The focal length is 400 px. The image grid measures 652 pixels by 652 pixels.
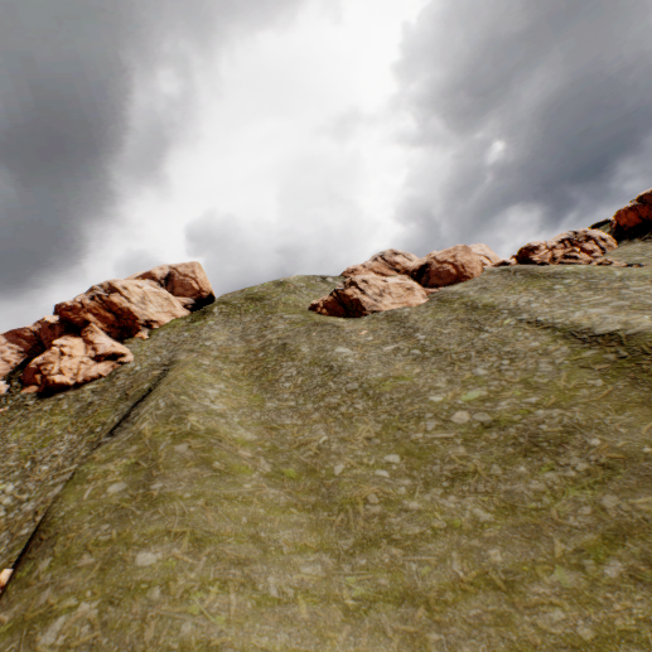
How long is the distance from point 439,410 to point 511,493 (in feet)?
29.9

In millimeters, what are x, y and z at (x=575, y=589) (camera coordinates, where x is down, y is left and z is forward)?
(9722, -9176, 14695)

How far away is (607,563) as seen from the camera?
1527 centimetres

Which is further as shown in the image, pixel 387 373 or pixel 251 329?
pixel 251 329

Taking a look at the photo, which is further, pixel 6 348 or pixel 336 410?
pixel 6 348

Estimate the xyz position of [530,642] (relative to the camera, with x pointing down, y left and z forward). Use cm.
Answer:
(1065, -685, 1334)

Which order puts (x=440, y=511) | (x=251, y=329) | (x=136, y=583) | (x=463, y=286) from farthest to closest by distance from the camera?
(x=251, y=329), (x=463, y=286), (x=440, y=511), (x=136, y=583)

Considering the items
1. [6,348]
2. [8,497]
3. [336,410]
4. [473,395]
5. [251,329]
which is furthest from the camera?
[6,348]

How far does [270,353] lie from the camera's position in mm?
47925

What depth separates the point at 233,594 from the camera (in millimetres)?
15815

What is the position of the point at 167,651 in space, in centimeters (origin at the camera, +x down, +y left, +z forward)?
(1108, 540, 1332)

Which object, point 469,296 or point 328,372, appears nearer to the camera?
point 328,372

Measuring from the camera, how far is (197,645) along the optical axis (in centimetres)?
1341

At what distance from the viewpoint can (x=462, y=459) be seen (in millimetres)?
23478

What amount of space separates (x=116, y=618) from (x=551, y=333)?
110 feet

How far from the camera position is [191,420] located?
1207 inches

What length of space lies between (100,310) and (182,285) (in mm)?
15527

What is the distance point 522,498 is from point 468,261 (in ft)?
141

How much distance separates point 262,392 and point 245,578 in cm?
2226

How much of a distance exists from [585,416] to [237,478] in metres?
20.8

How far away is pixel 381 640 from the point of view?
14.2 m

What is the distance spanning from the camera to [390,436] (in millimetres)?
27668

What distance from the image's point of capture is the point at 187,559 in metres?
17.8
